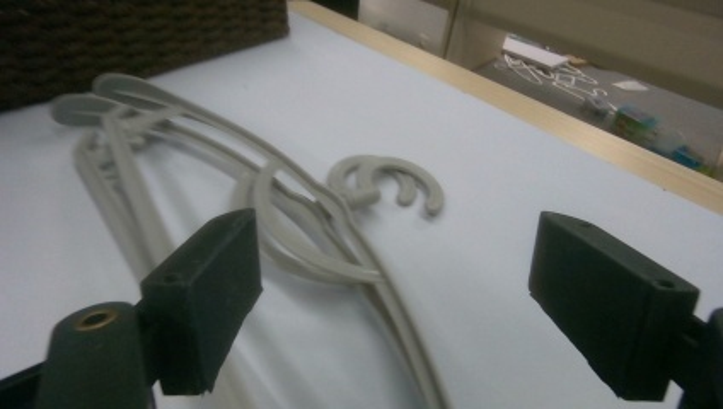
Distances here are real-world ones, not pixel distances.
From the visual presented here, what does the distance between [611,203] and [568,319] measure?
0.246 metres

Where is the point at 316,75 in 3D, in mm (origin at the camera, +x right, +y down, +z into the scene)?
(-46, -139, 393)

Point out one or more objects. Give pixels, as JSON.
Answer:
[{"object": "hangers", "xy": [299, 222]}]

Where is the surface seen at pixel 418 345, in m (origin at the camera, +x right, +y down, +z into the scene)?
(0.029, 0.068, 0.181)

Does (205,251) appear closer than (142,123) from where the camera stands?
Yes

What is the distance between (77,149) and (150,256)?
4.99 inches

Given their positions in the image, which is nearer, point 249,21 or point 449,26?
point 249,21

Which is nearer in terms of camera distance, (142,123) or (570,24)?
(142,123)

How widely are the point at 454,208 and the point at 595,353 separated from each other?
191mm

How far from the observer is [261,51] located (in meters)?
0.425

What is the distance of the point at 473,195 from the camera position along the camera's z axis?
10.95 inches

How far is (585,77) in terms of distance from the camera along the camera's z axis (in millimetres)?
2046

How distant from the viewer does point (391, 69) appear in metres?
0.419

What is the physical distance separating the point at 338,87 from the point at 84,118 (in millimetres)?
223

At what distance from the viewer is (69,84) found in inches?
12.68

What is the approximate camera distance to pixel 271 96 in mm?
356

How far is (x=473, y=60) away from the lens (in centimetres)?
196.8

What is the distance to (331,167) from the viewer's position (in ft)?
0.944
